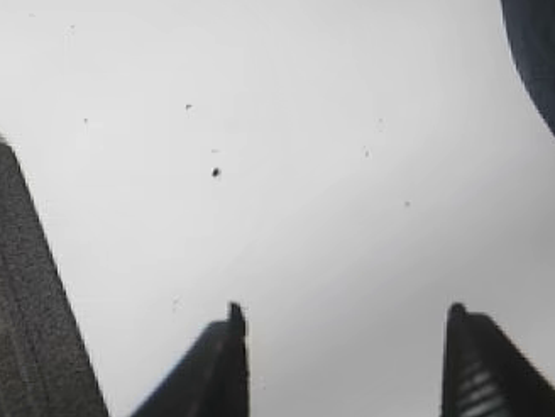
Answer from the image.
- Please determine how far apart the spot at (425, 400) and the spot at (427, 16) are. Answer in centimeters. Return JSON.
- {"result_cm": 13.7}
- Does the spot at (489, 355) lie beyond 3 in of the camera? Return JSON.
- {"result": true}
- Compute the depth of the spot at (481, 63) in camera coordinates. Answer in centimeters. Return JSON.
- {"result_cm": 27.3}
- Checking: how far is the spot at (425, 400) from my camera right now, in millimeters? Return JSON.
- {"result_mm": 229}
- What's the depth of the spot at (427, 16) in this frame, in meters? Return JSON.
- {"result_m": 0.291}
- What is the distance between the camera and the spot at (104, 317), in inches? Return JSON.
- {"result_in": 11.2}
